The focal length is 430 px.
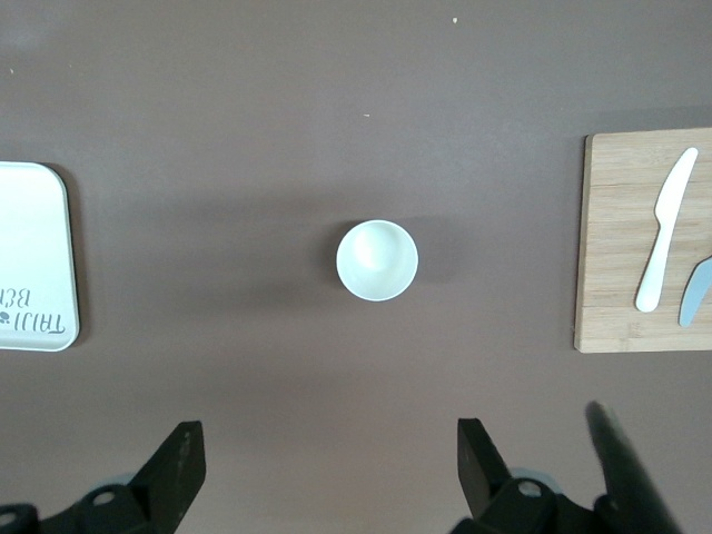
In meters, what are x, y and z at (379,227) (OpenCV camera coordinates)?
(0.022, -0.043, 0.447)

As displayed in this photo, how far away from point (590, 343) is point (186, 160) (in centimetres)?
49.2

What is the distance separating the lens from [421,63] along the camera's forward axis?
0.44m

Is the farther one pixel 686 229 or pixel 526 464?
pixel 526 464

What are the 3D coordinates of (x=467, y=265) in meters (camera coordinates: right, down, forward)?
(0.121, -0.004, 0.479)

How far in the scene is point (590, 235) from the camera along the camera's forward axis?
0.46m

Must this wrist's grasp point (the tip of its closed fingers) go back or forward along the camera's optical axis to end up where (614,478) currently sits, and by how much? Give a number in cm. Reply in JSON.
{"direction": "back", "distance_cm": 3.8}

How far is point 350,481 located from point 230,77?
494mm

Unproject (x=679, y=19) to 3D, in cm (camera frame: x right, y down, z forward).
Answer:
(31.4, -24.5, 42.0)

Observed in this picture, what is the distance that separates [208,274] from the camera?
49.4 cm

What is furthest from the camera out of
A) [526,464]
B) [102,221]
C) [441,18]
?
[526,464]

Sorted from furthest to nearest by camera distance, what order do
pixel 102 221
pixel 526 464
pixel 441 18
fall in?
pixel 526 464, pixel 102 221, pixel 441 18

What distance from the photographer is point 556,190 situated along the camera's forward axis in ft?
1.50

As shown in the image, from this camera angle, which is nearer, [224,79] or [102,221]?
[224,79]

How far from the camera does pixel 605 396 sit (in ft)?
1.65

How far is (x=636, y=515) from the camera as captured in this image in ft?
0.30

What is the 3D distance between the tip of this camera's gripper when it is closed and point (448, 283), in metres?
0.34

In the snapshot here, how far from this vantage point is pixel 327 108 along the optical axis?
45.2cm

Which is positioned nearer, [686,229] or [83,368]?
[686,229]

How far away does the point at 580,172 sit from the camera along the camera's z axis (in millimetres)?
453

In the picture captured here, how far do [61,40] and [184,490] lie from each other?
1.680 ft

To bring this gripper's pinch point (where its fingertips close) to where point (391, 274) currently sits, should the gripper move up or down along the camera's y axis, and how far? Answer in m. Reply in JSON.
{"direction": "up", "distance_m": 0.054}

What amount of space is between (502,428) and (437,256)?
0.23 m

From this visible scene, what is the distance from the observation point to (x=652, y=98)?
435mm

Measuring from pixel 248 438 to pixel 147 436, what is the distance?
0.13m

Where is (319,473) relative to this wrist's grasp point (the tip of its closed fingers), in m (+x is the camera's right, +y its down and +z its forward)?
(-0.038, 0.198, 0.376)

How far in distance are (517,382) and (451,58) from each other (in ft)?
1.20
